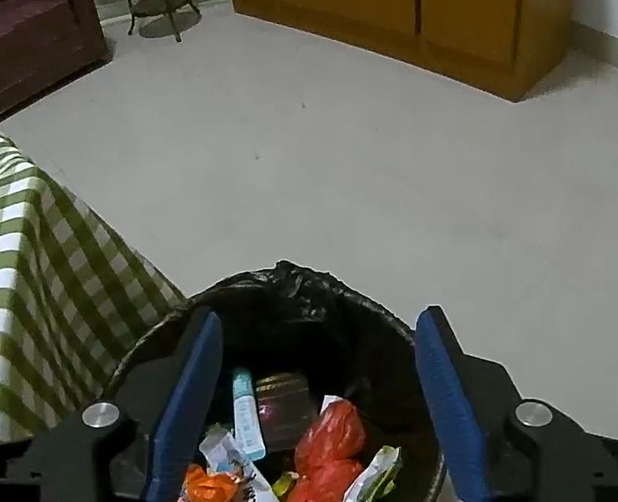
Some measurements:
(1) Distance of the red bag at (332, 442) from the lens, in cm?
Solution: 29.7cm
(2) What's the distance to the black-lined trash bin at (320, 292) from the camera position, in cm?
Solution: 31.6cm
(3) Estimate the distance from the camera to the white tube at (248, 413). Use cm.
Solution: 34.1cm
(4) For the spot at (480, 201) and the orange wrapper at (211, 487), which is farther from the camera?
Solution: The spot at (480, 201)
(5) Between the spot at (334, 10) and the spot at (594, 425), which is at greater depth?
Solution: The spot at (334, 10)
